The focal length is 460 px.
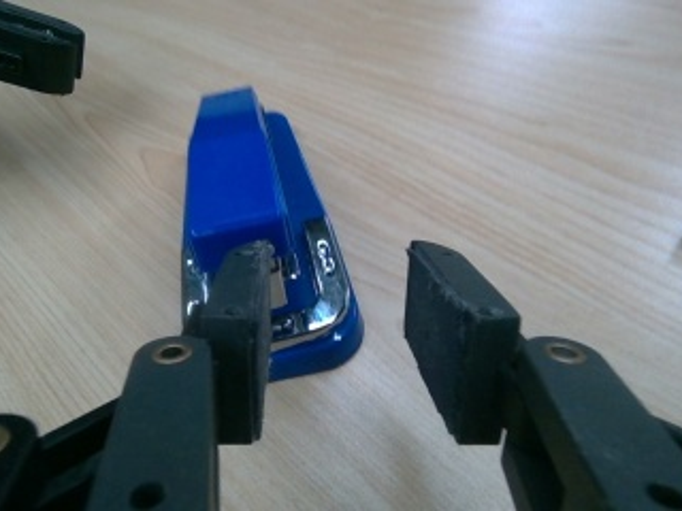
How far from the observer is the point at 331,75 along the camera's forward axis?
0.863ft

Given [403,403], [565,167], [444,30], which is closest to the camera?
[403,403]

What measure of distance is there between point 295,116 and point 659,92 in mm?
176

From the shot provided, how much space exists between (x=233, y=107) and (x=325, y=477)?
0.128 m

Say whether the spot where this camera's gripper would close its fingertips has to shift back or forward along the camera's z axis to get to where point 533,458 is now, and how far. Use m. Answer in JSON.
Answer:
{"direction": "back", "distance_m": 0.044}

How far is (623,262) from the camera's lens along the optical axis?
16.7 centimetres

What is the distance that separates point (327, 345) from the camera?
0.141m

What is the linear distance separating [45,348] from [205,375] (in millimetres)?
127

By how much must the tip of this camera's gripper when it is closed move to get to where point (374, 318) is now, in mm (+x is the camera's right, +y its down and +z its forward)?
(11, 15, 44)

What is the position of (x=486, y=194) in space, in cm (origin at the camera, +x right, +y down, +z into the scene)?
(5.9, -2.5, 19.3)

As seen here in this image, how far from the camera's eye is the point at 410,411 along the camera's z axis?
13.5 cm

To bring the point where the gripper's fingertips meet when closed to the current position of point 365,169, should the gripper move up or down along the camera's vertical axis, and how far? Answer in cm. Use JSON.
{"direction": "up", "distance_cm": 4.5}

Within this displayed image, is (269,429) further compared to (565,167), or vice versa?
(565,167)

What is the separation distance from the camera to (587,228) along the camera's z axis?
0.583 ft

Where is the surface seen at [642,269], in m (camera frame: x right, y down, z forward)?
(0.102, 0.005, 0.165)

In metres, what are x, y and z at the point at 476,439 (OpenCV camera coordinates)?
(0.022, 0.030, 0.078)

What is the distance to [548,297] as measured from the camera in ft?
0.520

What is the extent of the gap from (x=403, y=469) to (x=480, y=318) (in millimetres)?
71

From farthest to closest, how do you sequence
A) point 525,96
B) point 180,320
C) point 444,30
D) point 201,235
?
point 444,30 → point 525,96 → point 180,320 → point 201,235

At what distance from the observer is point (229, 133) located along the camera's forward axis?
0.486 feet

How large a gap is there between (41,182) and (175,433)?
0.216 metres

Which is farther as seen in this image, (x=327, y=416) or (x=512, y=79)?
(x=512, y=79)

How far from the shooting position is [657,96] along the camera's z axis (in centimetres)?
23.0

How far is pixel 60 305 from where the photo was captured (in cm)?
16.6

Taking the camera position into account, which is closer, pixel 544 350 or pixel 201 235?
pixel 544 350

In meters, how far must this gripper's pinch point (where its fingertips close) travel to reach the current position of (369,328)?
0.046
